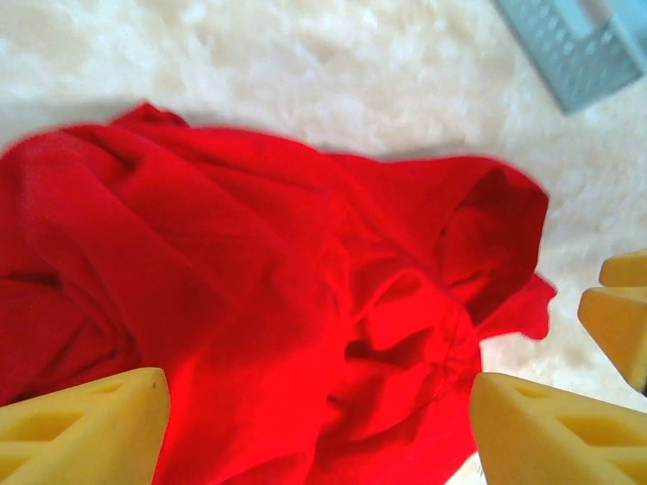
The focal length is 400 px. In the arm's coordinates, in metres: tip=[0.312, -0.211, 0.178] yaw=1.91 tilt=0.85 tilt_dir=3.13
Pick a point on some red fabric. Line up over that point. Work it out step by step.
Red fabric: pixel (297, 351)
Going straight down, the gripper lands at: (251, 385)
Offset right in the image ≈ 0.019 m
Offset up in the image ≈ 0.015 m
Image right, in the arm's axes = (cos(yaw), sin(yaw)) = (cos(1.91), sin(1.91)) = (-0.333, 0.943)
Image up, in the arm's axes = (-sin(yaw), cos(yaw)) = (-0.943, -0.333)
Move = offset right × image right + offset up × image up = 0.019 × (-0.333, 0.943) + 0.015 × (-0.943, -0.333) = (-0.020, 0.013) m
New position = tip + move = (0.312, -0.211) + (-0.020, 0.013) = (0.292, -0.198) m
Distance to move = √((-0.020)² + 0.013²) = 0.024 m
Lined up before the move (within 0.02 m)? 0.024 ≥ 0.02, so no
